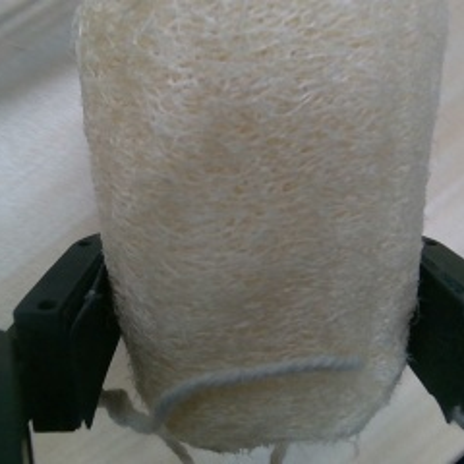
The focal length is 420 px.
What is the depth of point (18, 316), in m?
0.064
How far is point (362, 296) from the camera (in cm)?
6.3
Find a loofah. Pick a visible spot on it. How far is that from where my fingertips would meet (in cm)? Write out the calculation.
Where the fingertips would meet: at (250, 256), depth ≈ 11.2 cm
Loofah: at (260, 101), depth ≈ 5.1 cm
Ahead = object depth − fingertip depth = 5.1 − 11.2 = -6.1 cm
Right of the fingertips ≈ -0.5 cm
Down from the fingertips ≈ -2.3 cm
Straight-line distance = √(ahead² + right² + down²) = √((-6.1)² + (-0.5)² + (-2.3)²) = 6.5 cm
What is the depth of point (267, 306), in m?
0.060
